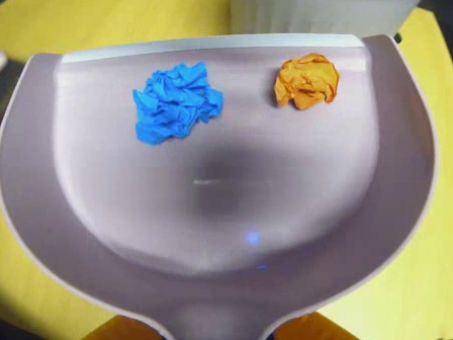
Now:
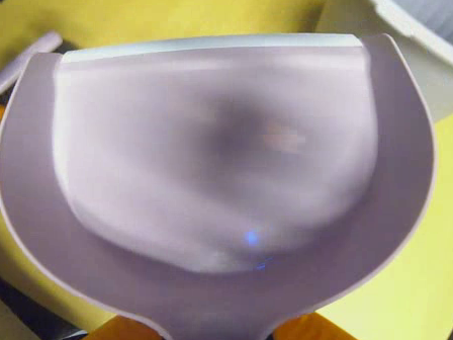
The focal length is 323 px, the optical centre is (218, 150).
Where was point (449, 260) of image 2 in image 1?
hidden
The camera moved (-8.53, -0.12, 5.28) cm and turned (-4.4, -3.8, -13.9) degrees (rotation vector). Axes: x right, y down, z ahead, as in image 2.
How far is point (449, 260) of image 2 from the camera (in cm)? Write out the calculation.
Match in image 1: hidden, so can't triangulate
Depth by eye ≈ 33.7 cm
